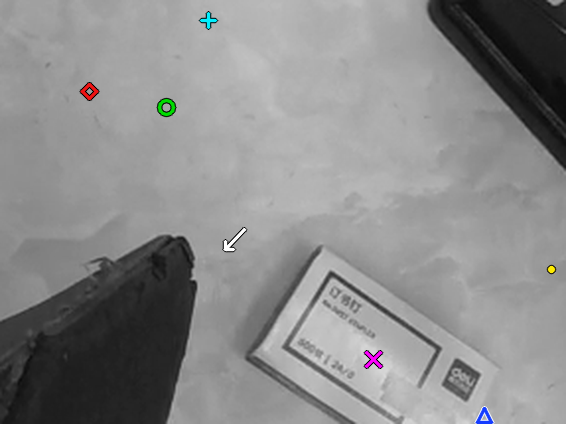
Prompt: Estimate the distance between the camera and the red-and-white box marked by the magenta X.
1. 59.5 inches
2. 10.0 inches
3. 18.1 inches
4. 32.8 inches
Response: 2

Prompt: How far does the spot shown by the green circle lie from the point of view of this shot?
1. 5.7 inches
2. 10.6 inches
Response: 2

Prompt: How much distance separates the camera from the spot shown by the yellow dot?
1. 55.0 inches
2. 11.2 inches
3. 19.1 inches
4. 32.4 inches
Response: 2

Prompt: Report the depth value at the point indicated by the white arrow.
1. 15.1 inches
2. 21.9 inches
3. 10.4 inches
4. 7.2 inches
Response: 3

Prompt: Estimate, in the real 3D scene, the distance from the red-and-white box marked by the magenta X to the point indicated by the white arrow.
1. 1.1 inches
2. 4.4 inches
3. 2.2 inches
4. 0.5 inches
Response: 3

